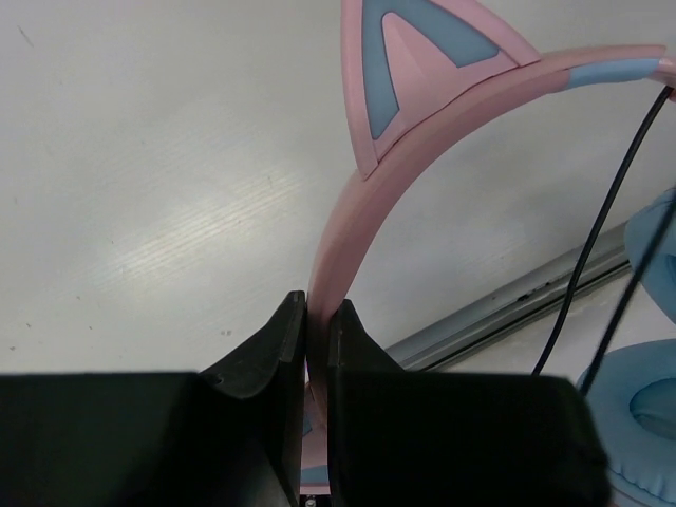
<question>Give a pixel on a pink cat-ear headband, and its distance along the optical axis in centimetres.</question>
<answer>[423, 138], 10.3cm</answer>
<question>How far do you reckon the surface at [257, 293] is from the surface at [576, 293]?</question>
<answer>29.9cm</answer>
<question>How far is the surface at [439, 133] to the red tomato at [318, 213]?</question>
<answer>No red tomato in view, so I can't say.</answer>
